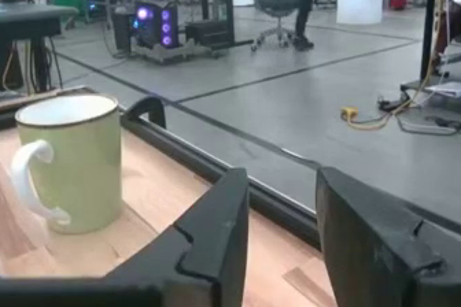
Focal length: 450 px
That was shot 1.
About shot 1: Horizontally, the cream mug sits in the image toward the left.
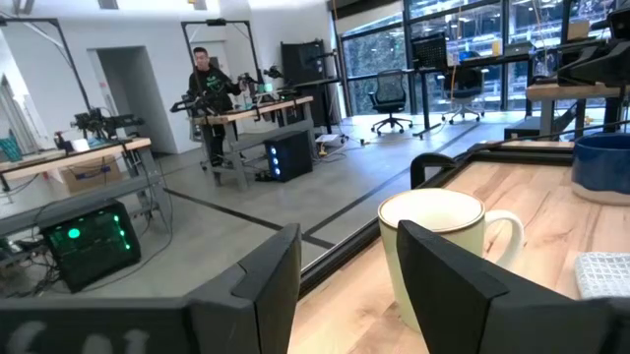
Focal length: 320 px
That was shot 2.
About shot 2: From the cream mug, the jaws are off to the left as seen in the photo.
